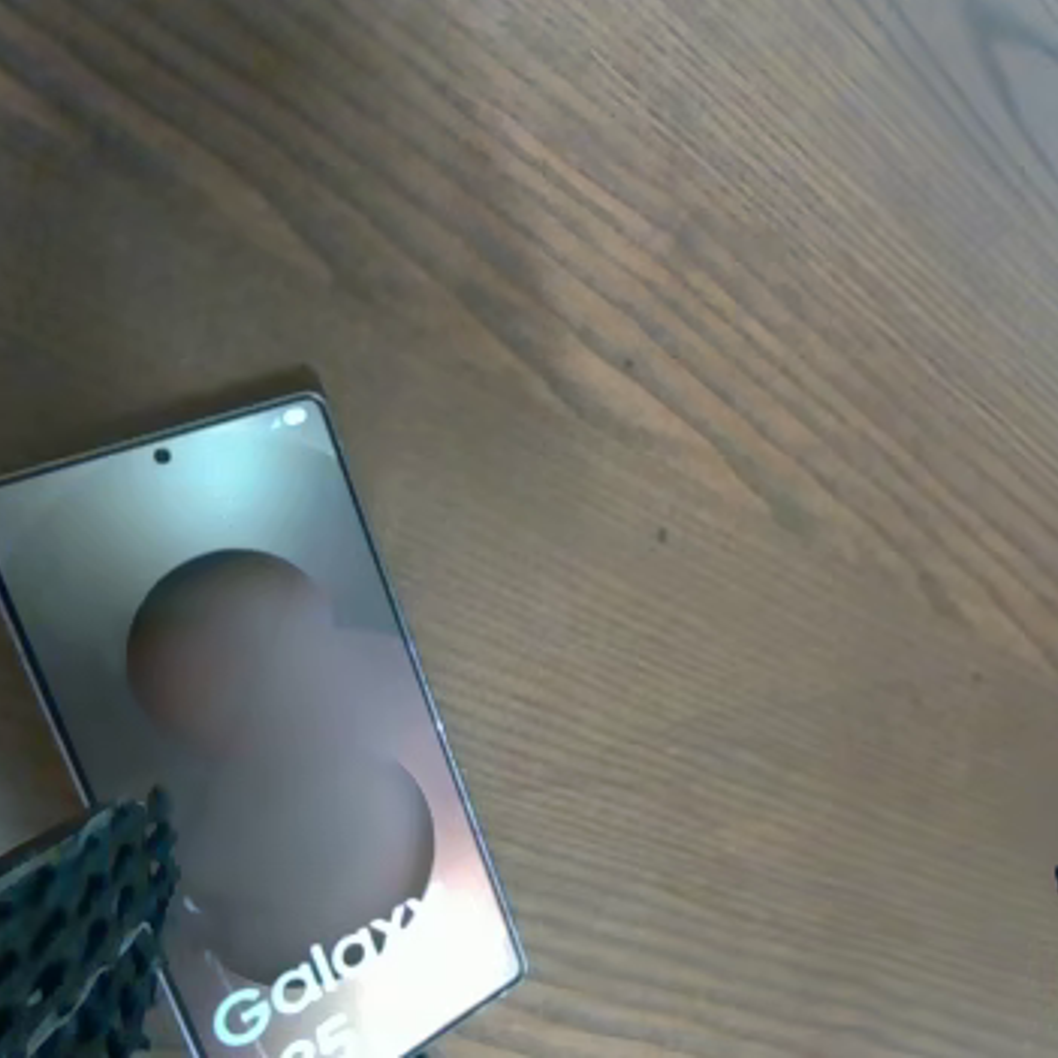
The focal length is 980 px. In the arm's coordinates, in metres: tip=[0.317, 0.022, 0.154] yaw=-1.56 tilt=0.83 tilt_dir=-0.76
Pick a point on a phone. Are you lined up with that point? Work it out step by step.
Phone: at (173, 547)
Where the gripper would land if lowered straight down: (223, 719)
Error right in the image ≈ -0.013 m
Error up in the image ≈ 0.038 m
Image right, in the arm's axes = (cos(yaw), sin(yaw)) = (cos(-1.56), sin(-1.56)) = (0.011, -1.000)
Image up, in the arm's axes = (-sin(yaw), cos(yaw)) = (1.000, 0.011)
Move = error right * image right + error up * image up = -0.013 * (0.011, -1.000) + 0.038 * (1.000, 0.011) = (0.038, 0.013) m
New position = tip + move = (0.317, 0.022) + (0.038, 0.013) = (0.355, 0.035) m
Length of the move = sqrt(0.038^2 + 0.013^2) = 0.040 m
Lined up (within 0.02 m)? 0.040 >= 0.02, so no
